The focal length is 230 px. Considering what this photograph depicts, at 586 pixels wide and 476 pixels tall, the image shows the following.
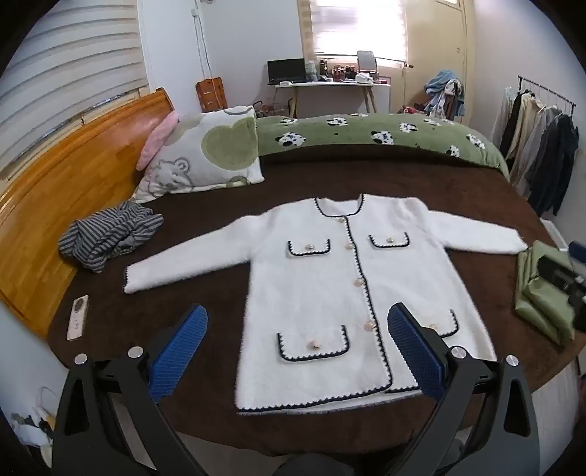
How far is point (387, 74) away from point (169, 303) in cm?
257.2

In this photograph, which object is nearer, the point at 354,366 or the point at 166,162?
the point at 354,366

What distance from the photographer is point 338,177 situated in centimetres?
83.3

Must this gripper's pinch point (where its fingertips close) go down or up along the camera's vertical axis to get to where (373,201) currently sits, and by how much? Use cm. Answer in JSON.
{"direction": "up", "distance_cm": 17.0}

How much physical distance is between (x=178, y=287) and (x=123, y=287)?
195mm

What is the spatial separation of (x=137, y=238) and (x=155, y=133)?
519 millimetres

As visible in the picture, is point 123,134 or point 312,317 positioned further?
point 123,134

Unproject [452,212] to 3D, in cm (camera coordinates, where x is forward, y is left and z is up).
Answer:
(63.8, -54.8, 10.7)

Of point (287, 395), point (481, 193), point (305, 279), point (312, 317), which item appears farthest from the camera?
point (481, 193)

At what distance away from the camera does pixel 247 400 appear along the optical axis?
0.994ft

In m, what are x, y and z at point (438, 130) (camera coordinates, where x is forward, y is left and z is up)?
(0.861, -0.725, 0.568)

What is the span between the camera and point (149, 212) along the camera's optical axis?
0.748 metres

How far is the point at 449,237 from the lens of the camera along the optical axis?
0.541 meters

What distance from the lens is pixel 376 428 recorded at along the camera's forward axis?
0.253 metres

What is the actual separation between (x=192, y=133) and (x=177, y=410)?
97.7 cm

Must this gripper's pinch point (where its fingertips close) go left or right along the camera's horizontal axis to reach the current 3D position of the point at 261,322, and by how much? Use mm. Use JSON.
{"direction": "left", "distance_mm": 64}

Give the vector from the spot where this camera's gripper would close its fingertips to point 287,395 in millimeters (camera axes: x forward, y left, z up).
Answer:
(180, 11, -217)

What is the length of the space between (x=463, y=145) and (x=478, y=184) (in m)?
0.236

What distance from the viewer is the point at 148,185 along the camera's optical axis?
0.856m

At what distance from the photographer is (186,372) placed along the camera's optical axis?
1.171 feet

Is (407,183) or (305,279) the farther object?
(407,183)

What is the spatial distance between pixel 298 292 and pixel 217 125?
77.5 cm

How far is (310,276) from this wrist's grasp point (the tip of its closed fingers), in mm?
377

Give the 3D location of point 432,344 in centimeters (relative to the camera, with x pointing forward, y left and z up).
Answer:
(7.2, -5.6, -4.1)

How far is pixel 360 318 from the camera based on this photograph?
40.9cm

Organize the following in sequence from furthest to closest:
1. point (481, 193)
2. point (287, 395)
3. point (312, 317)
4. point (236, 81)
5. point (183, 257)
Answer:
point (236, 81) → point (481, 193) → point (183, 257) → point (312, 317) → point (287, 395)

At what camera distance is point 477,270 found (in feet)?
1.496
